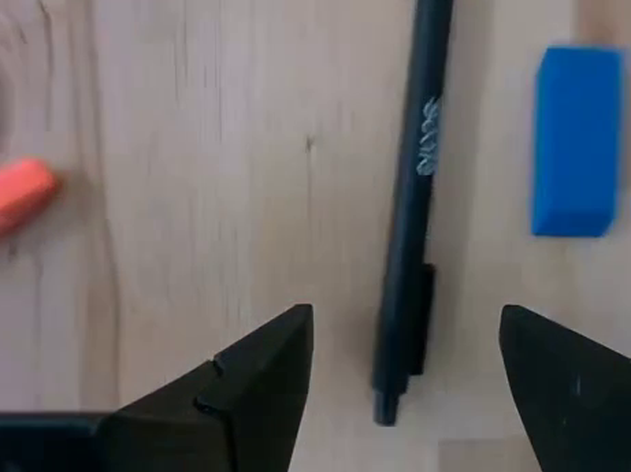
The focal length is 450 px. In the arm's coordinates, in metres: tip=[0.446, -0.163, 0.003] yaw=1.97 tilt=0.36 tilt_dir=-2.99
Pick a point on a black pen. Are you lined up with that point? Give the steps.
Black pen: pixel (407, 298)
Where the gripper would land: (412, 323)
Gap right in the picture ≈ -0.002 m
Gap up in the picture ≈ 0.006 m
Picture right, in the arm's axes = (cos(yaw), sin(yaw)) = (cos(1.97), sin(1.97)) = (-0.389, 0.921)
Picture up, in the arm's axes = (-sin(yaw), cos(yaw)) = (-0.921, -0.389)
Move = gap right * picture right + gap up * picture up = -0.002 * (-0.389, 0.921) + 0.006 * (-0.921, -0.389) = (-0.005, -0.004) m
New position = tip + move = (0.446, -0.163) + (-0.005, -0.004) = (0.441, -0.167) m
Length of the move = sqrt((-0.005)^2 + (-0.004)^2) = 0.006 m
Lined up (within 0.02 m)? 0.006 < 0.02, so yes
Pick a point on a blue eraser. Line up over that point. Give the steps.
Blue eraser: pixel (581, 77)
Where the gripper would land: (412, 323)
Gap right in the picture ≈ 0.046 m
Gap up in the picture ≈ 0.066 m
Picture right, in the arm's axes = (cos(yaw), sin(yaw)) = (cos(1.97), sin(1.97)) = (-0.389, 0.921)
Picture up, in the arm's axes = (-sin(yaw), cos(yaw)) = (-0.921, -0.389)
Move = gap right * picture right + gap up * picture up = 0.046 * (-0.389, 0.921) + 0.066 * (-0.921, -0.389) = (-0.079, 0.017) m
New position = tip + move = (0.446, -0.163) + (-0.079, 0.017) = (0.367, -0.146) m
Length of the move = sqrt((-0.079)^2 + 0.017^2) = 0.081 m
Lined up before the move (within 0.02 m)? 0.081 >= 0.02, so no
